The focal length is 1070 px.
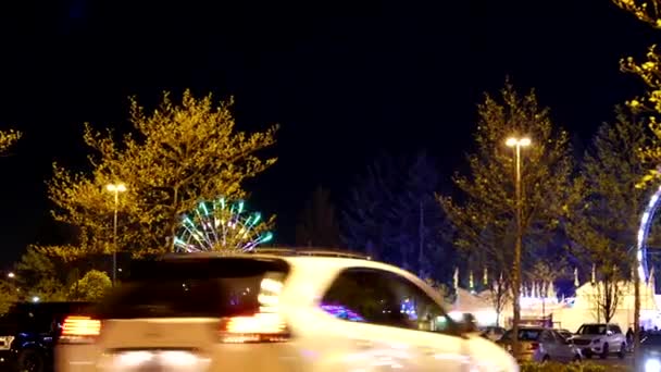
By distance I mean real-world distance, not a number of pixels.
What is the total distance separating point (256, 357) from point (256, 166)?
26665 mm

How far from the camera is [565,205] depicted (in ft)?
104

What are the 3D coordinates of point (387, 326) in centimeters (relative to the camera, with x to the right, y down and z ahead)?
(47, 116, 881)

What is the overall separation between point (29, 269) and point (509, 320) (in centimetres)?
2862

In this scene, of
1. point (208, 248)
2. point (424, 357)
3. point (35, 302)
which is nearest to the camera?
point (424, 357)

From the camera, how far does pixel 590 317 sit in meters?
60.1

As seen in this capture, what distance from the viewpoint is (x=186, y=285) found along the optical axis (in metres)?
8.34

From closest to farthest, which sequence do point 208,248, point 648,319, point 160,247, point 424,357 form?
1. point 424,357
2. point 160,247
3. point 208,248
4. point 648,319

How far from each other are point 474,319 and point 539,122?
22135 mm

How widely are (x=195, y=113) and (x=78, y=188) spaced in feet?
20.3

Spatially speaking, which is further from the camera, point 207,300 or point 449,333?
point 449,333

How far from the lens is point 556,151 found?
31453mm

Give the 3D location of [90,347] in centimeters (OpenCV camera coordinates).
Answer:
(-188, 126, 839)

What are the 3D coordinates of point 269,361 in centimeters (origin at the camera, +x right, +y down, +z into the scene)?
(-44, 125, 762)

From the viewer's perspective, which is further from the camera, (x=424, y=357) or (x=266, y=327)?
(x=424, y=357)

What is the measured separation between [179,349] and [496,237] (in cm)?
3155

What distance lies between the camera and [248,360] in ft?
25.0

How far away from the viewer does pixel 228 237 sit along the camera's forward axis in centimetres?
4059

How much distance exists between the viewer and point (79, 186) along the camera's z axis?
119ft

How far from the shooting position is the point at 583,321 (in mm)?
61156

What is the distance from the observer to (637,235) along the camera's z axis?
32.0 metres

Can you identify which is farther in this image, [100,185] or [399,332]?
[100,185]

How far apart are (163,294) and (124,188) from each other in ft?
85.5
